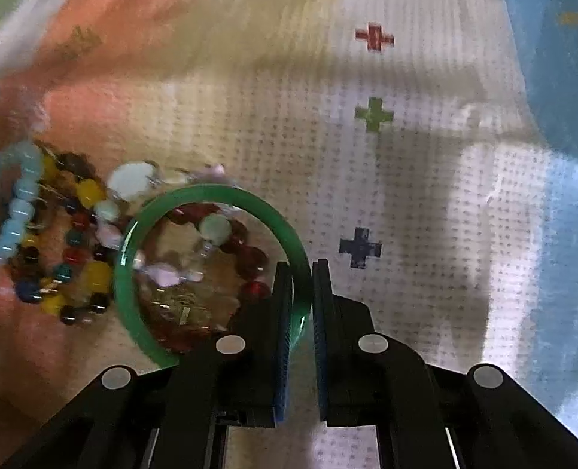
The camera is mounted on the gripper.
> Work out which of the spot at pixel <406, 68> and the spot at pixel <270, 320> is closer to the camera.
spot at pixel <270, 320>
> Give the depth of the spot at pixel <349, 396> relative to the camera. Answer in cm. Number only.
7.2
> What's the distance from my viewpoint to the spot at pixel <406, 109> in cm? Number only.
14.5
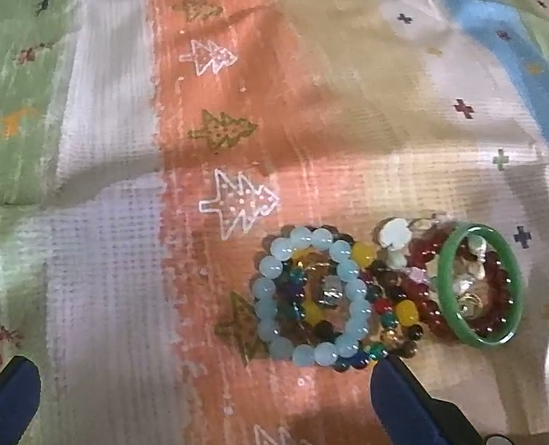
> Work out which of the spot at pixel <477, 362> and the spot at pixel <206, 436> is closer to the camera.
spot at pixel <206, 436>
> Give the depth of the spot at pixel <4, 147> relative to the camera. Answer in cm. Number only.
22.3
> What's the distance from my viewpoint to the spot at pixel <263, 387> in cm? Number only.
18.4
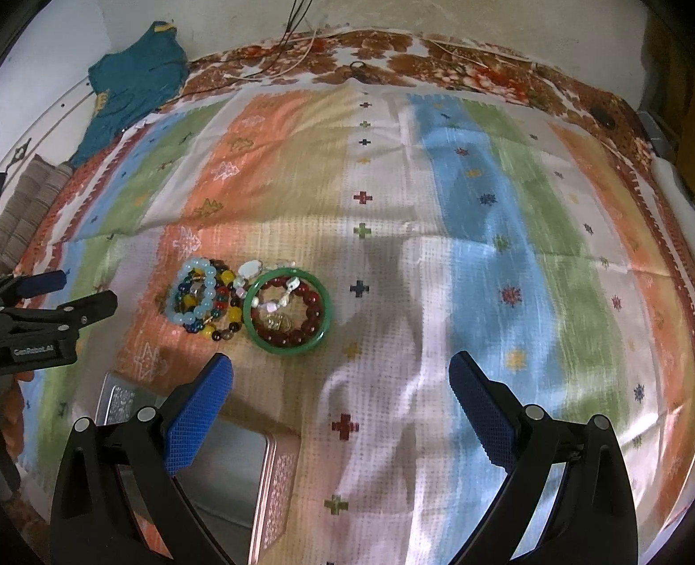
> Work out which of the spot at pixel <480, 112> and the spot at pixel <394, 360> is closer to the camera.
spot at pixel <394, 360>
> Give the depth of the spot at pixel <128, 271> relative to the camera. Answer in cm. Number only.
25.1
> What's the distance from my viewpoint to the spot at pixel <132, 183> in cm? Number only.
34.4
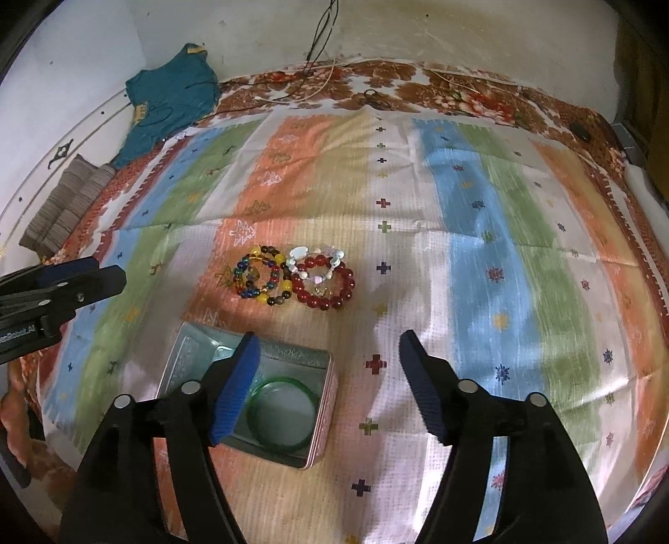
> Work out which of the spot at pixel <211, 173> and the spot at pixel <361, 89> is closer to the camera.
spot at pixel <211, 173>
> Give the depth of the spot at pixel <213, 398> relative to the camera. Answer in cm. Number only.
7.1
> What's the distance from my viewpoint to the spot at pixel <304, 99> in cm? Number only.
62.0
